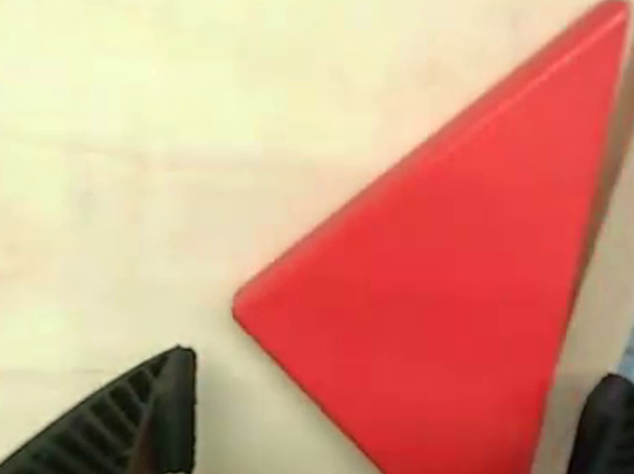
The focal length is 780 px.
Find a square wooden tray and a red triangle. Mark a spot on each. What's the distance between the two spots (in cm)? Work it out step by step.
Square wooden tray: pixel (106, 46), depth ≈ 10.7 cm
Red triangle: pixel (416, 311), depth ≈ 11.3 cm
Difference in the image plane ≈ 5.7 cm
Depth difference = 11.3 − 10.7 = 0.6 cm
Straight-line distance = √(difference in the image plane² + depth difference²) = √(5.7² + 0.6²) = 5.7 cm
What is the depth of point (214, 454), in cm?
13.7
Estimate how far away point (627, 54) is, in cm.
10.5
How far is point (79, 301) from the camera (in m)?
0.125
